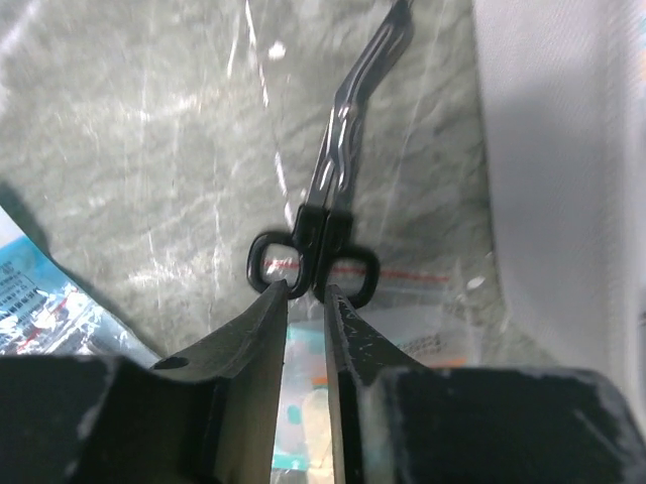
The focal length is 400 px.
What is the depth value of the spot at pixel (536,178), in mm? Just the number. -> 137
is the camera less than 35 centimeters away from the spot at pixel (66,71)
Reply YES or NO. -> YES.
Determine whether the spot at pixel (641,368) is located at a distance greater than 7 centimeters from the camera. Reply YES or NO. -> YES.
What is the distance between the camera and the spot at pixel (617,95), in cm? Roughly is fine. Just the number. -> 10
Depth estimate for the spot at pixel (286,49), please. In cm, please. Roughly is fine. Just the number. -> 17
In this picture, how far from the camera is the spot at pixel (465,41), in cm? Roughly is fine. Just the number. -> 17
